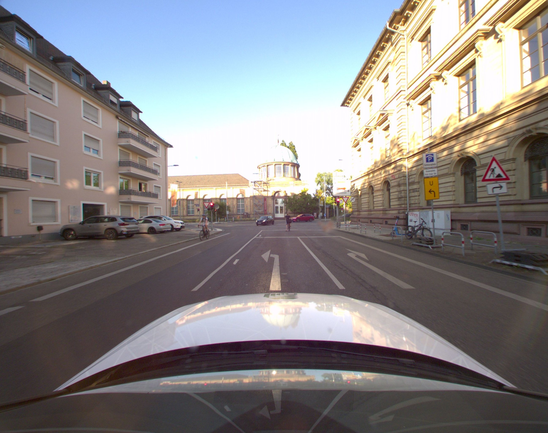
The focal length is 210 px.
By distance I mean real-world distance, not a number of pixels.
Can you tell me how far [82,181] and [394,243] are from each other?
21915 mm

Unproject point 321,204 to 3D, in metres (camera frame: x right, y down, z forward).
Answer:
(11.08, -2.71, 51.96)

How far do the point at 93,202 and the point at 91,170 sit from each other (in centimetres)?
260

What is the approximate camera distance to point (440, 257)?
7.02 meters

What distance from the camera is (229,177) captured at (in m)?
63.7

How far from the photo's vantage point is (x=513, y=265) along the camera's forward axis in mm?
5284

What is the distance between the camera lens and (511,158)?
8852 millimetres

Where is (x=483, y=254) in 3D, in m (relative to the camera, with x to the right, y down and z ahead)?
(6.76, 1.28, 6.73)

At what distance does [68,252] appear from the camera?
932 cm

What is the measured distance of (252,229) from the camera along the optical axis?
901 inches

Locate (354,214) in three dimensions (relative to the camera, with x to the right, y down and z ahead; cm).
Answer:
(992, -13, 2662)

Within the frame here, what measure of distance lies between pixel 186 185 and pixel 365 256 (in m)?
62.0

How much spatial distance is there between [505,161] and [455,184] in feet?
9.25

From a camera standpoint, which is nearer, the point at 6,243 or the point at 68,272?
the point at 68,272

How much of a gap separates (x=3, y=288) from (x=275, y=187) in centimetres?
5349

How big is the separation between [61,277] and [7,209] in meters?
10.7

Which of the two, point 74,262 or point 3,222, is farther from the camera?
point 3,222

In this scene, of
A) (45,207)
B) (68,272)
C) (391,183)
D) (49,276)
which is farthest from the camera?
(391,183)

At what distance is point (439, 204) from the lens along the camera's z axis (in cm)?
1298

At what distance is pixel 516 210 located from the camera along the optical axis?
8.83 metres

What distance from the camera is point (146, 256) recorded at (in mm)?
8405

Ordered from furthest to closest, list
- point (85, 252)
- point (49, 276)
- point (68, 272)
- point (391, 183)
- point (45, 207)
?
point (391, 183) → point (45, 207) → point (85, 252) → point (68, 272) → point (49, 276)

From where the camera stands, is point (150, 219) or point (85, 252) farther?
point (150, 219)
